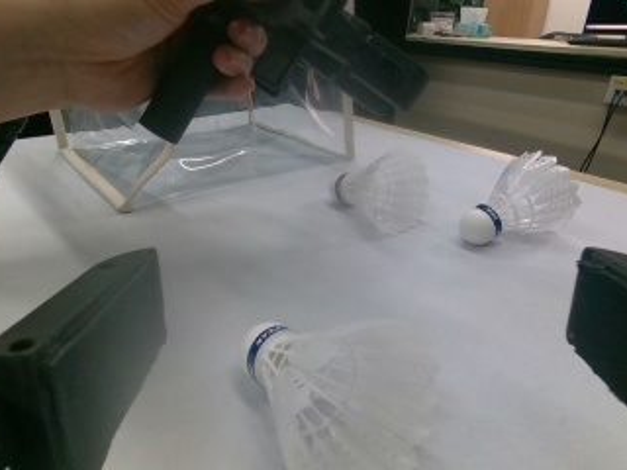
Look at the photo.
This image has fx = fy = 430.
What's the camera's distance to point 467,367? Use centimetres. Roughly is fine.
19 centimetres.
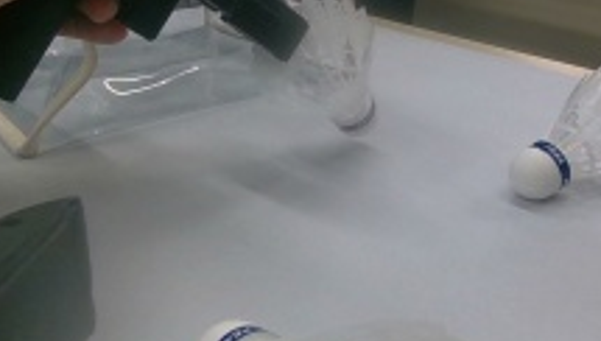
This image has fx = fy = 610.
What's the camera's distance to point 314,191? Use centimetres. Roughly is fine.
30 centimetres.
